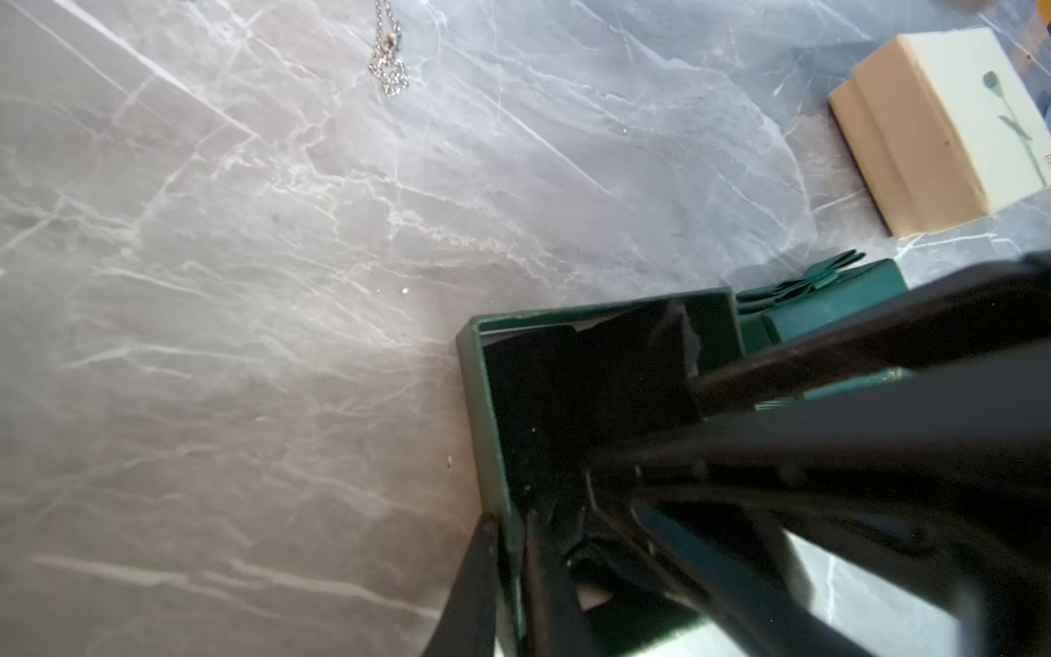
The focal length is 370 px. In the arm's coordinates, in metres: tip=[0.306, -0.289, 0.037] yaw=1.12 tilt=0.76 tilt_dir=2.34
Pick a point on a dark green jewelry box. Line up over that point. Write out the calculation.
Dark green jewelry box: pixel (483, 409)
Spot straight below the gripper: (514, 530)
Gap right in the picture: about -0.008 m
Gap up in the picture: about 0.028 m
Picture right, in the arm's axes = (cos(yaw), sin(yaw)) = (cos(1.12), sin(1.12)) = (0.436, 0.900)
Picture up, in the arm's axes = (-sin(yaw), cos(yaw)) = (-0.900, 0.436)
Move = gap right * picture right + gap up * picture up = -0.008 * (0.436, 0.900) + 0.028 * (-0.900, 0.436) = (-0.029, 0.005) m
New position = tip + move = (0.306, -0.289) + (-0.029, 0.005) = (0.277, -0.284) m
Distance to move = sqrt((-0.029)^2 + 0.005^2) = 0.029 m
Lined up before the move (within 0.02 m)? 0.029 >= 0.02, so no
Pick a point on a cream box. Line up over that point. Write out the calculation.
Cream box: pixel (937, 130)
Spot straight below the gripper: (514, 530)
Gap right in the picture: about 0.197 m
Gap up in the picture: about 0.146 m
Picture right, in the arm's axes = (cos(yaw), sin(yaw)) = (cos(1.12), sin(1.12)) = (0.436, 0.900)
Picture up, in the arm's axes = (-sin(yaw), cos(yaw)) = (-0.900, 0.436)
Move = gap right * picture right + gap up * picture up = 0.197 * (0.436, 0.900) + 0.146 * (-0.900, 0.436) = (-0.046, 0.241) m
New position = tip + move = (0.306, -0.289) + (-0.046, 0.241) = (0.260, -0.048) m
Distance to move = sqrt((-0.046)^2 + 0.241^2) = 0.245 m
Lined up before the move (within 0.02 m)? 0.245 >= 0.02, so no
